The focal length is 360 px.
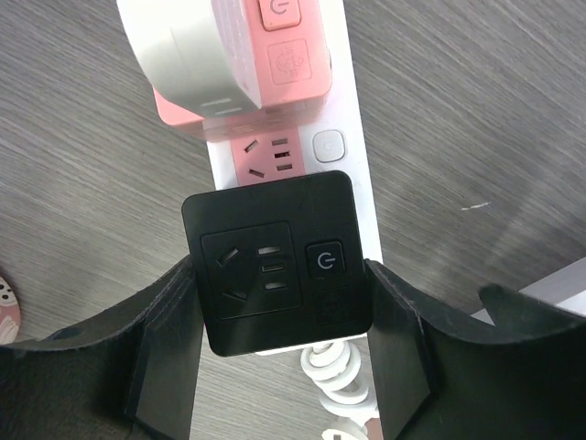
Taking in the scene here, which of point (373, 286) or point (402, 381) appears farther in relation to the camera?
point (373, 286)

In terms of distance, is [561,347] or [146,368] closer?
[561,347]

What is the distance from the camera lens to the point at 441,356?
7.1 cm

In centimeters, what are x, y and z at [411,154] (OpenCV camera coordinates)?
(8.3, -4.8, 25.3)

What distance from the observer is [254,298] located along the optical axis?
0.125 metres

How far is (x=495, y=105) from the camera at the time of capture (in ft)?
0.822

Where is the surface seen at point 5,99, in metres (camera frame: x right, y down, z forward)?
(-0.174, -0.074, 0.214)

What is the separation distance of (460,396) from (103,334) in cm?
7.0

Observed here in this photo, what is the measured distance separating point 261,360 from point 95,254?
0.481ft

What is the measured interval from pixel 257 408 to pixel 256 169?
0.226m

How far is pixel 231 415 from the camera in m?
0.296

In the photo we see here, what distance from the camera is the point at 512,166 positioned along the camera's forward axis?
265 millimetres

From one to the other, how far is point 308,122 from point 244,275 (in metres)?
0.077

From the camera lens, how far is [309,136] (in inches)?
6.59

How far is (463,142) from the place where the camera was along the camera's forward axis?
0.255m

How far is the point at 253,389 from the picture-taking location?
0.292 m

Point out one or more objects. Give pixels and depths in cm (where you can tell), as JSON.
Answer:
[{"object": "white power strip", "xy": [355, 174]}, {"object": "black square plug", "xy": [275, 261], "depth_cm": 12.3}, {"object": "white plug", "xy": [183, 50], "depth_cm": 7.0}, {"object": "pink plug", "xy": [288, 55], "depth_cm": 11.6}]

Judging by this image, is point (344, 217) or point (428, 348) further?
point (344, 217)
